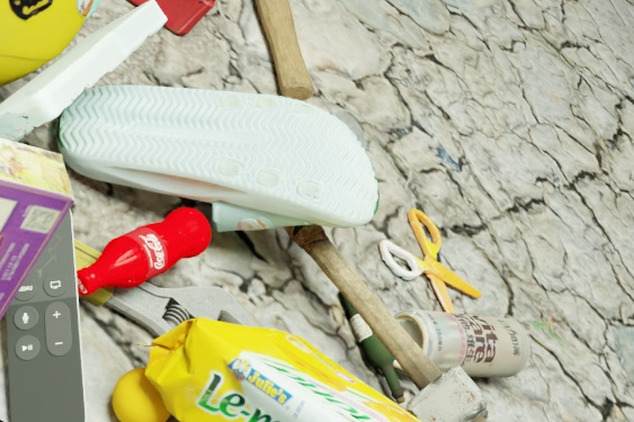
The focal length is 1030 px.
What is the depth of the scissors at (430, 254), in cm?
95.5
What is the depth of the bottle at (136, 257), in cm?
70.4
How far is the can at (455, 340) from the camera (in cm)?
88.1
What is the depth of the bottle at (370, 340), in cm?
84.3
